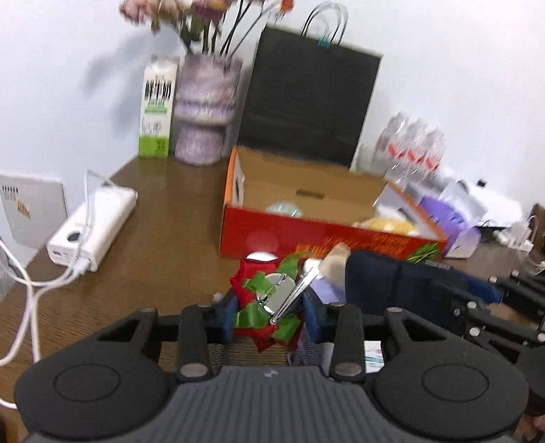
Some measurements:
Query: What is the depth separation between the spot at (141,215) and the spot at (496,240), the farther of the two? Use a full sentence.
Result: The spot at (496,240) is more remote from the camera than the spot at (141,215) by 10.2 inches.
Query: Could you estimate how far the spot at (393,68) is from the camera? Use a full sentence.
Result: In this image, the depth of the spot at (393,68) is roughly 20.8 inches.
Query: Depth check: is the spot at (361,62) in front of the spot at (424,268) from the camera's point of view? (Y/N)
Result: N.
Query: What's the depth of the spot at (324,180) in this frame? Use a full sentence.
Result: Relative to the camera, the spot at (324,180) sits at a depth of 19.6 inches.
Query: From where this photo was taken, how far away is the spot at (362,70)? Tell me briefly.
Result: The spot at (362,70) sits 17.6 inches from the camera.
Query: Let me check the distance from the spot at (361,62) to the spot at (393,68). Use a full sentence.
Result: The direct distance between the spot at (361,62) and the spot at (393,68) works out to 6.6 inches.
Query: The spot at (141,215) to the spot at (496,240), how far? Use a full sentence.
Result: The vector from the spot at (141,215) to the spot at (496,240) has a length of 36.2 inches.
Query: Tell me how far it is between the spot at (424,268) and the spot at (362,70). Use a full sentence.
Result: The straight-line distance between the spot at (424,268) and the spot at (362,70) is 16.9 inches.
